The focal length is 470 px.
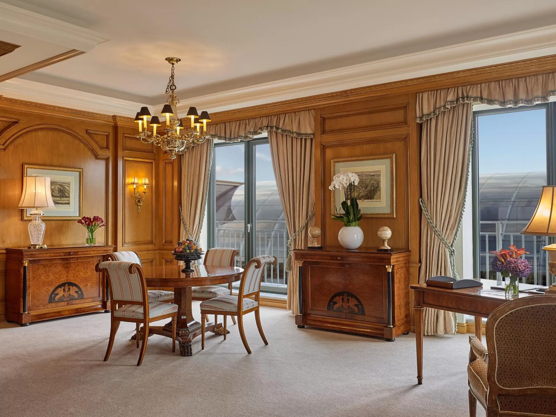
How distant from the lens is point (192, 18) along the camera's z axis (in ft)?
13.2

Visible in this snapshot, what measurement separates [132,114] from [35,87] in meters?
1.49

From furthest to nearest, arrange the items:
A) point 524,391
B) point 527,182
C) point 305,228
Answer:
point 305,228, point 527,182, point 524,391

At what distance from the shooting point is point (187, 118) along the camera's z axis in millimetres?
7145

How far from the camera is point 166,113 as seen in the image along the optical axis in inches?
173

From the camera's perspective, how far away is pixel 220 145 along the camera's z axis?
7.33 meters

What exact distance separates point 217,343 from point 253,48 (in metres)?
2.99

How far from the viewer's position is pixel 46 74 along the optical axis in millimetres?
5609

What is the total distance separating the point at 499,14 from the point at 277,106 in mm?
2920

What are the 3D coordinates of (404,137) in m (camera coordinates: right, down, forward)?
(1.41, -0.79, 5.24)

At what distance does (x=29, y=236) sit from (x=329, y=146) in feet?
12.9

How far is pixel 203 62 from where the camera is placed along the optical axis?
17.0ft

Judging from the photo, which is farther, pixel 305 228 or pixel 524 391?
pixel 305 228

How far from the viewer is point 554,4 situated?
374cm

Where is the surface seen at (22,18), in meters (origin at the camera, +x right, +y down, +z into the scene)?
(-1.96, -1.46, 3.62)

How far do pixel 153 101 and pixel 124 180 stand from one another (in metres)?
1.27

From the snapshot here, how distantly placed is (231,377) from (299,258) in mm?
1952

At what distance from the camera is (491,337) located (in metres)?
2.20

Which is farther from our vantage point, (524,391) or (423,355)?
(423,355)

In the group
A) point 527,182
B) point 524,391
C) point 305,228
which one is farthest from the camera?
point 305,228

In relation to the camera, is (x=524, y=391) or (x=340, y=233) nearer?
(x=524, y=391)

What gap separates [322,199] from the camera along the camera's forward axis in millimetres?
5805

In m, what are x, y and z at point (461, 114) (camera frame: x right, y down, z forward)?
(1.90, -0.98, 4.89)
